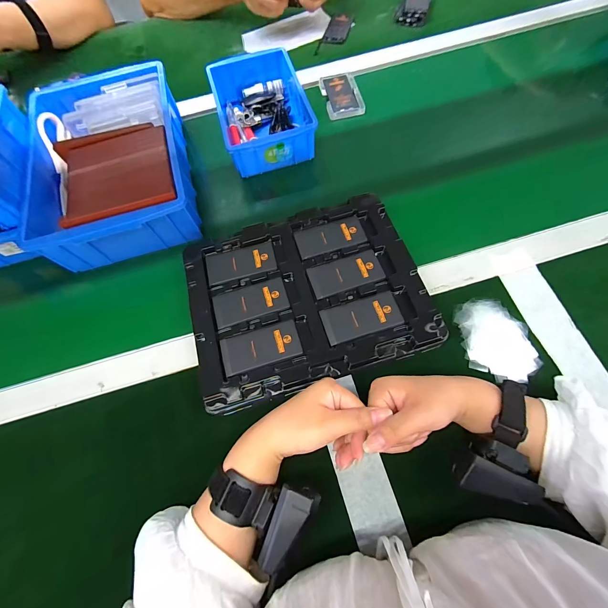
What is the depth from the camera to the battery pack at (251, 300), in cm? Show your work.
Edge pixels: (214, 313), (286, 292)
Physical size across the line of sight ≈ 9.2 cm
Size in the image = √((286 - 214)² + (313 - 292)²) = 75 px
Focal length ≈ 300 px
Distance from the camera = focal length × physical size / size in the image = 300 × 9.2 / 75 = 36.8 cm
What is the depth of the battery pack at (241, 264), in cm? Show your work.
Edge pixels: (207, 271), (274, 254)
Physical size across the line of sight ≈ 9.0 cm
Size in the image = √((274 - 207)² + (271 - 254)²) = 69 px
Distance from the camera = focal length × physical size / size in the image = 300 × 9.0 / 69 = 39.1 cm
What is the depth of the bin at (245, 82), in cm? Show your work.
Edge pixels: (249, 53), (281, 168)
Physical size across the line of sight ≈ 19.5 cm
Size in the image = √((281 - 249)² + (168 - 53)²) = 119 px
Distance from the camera = focal length × physical size / size in the image = 300 × 19.5 / 119 = 49.2 cm
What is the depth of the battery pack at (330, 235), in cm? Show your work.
Edge pixels: (296, 246), (362, 229)
Physical size across the line of sight ≈ 8.9 cm
Size in the image = √((362 - 296)² + (246 - 229)²) = 68 px
Distance from the camera = focal length × physical size / size in the image = 300 × 8.9 / 68 = 39.3 cm
